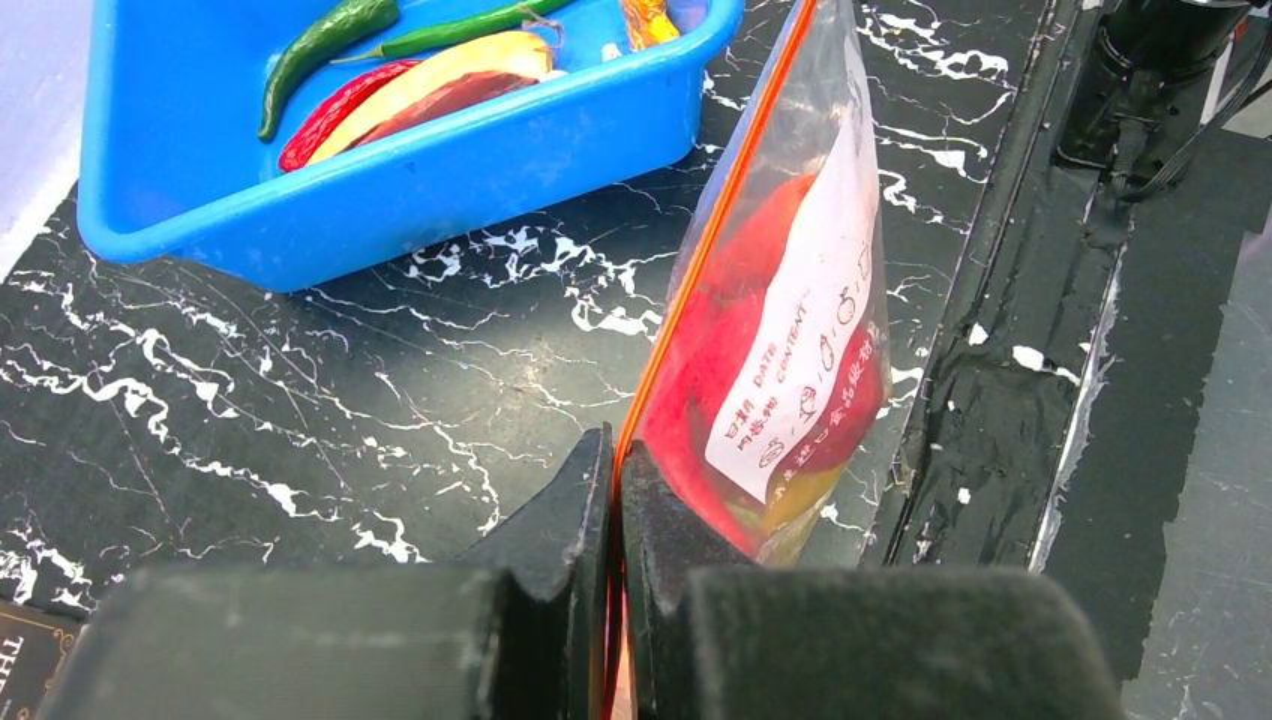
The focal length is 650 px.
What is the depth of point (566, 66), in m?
0.487
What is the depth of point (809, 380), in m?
0.192
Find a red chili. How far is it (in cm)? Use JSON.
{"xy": [356, 90], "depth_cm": 48.7}
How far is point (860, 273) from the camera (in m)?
0.200
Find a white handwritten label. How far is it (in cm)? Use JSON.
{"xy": [779, 398], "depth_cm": 18.3}
